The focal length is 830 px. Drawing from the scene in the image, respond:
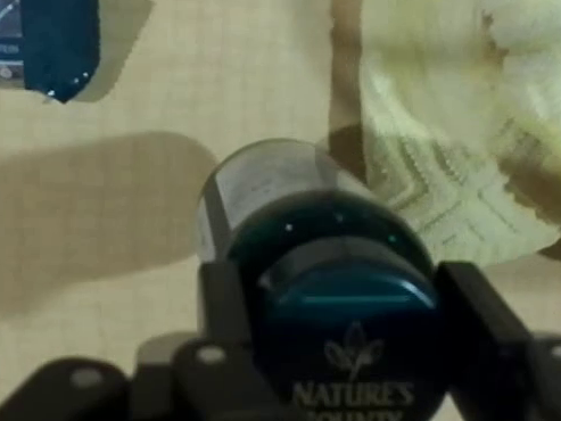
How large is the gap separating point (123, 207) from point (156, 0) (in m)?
0.076

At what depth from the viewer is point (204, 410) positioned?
0.109m

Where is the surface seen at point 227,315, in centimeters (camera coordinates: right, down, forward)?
(-0.9, 1.8, 14.1)

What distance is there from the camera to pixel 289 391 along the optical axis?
151 mm

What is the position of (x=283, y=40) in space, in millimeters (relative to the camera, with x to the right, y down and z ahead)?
(1, -60, 298)

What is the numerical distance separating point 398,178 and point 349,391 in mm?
148

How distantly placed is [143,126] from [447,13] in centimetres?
11.0

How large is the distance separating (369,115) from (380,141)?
1.0 centimetres

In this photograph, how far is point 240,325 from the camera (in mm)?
138

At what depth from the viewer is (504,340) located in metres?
0.139

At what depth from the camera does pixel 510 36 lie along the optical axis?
248 millimetres

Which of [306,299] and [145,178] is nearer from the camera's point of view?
[306,299]

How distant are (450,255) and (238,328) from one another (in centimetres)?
17.5

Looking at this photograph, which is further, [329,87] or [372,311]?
[329,87]

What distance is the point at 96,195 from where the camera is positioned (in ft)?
1.001

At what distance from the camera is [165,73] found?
0.969 ft

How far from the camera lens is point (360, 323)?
0.150 m

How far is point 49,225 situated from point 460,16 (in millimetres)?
161

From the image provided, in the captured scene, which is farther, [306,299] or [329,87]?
[329,87]

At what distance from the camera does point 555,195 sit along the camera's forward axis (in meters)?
0.296

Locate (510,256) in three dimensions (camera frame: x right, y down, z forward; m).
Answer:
(0.081, 0.017, 0.307)
